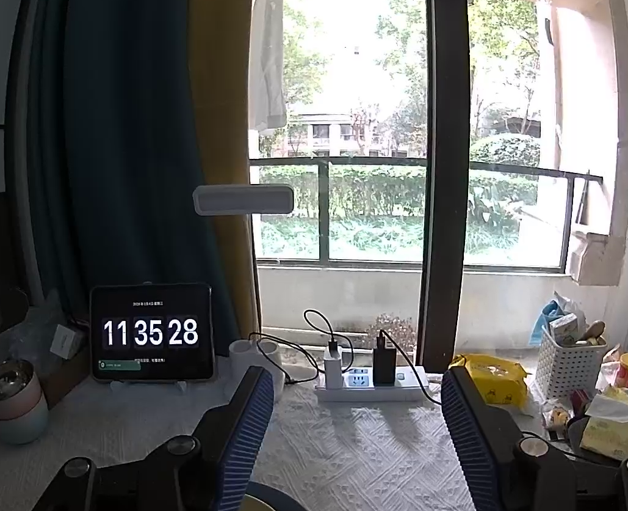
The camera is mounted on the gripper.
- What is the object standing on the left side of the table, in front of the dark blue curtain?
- It is a dark-screened device showing a digital clock.
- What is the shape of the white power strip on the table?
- The power strip is a long rectangular block.
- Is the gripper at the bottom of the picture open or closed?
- The gripper is open, with its two fingers spread apart.
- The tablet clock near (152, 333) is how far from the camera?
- 63.1 cm
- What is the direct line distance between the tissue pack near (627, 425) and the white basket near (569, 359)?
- 17.3 cm
